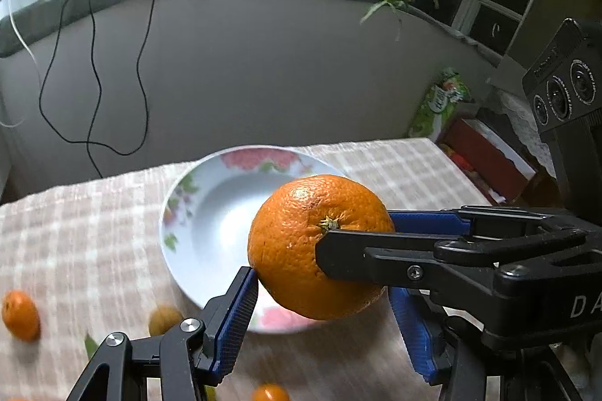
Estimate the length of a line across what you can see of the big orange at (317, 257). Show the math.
Real size ≈ 6.8 cm
Opposite edges: (307, 317), (331, 174)
Size in pixels = √((331 − 307)² + (317 − 174)²) = 145 px
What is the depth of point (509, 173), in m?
0.70
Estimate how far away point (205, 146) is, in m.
0.59
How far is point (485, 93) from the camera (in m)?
1.00
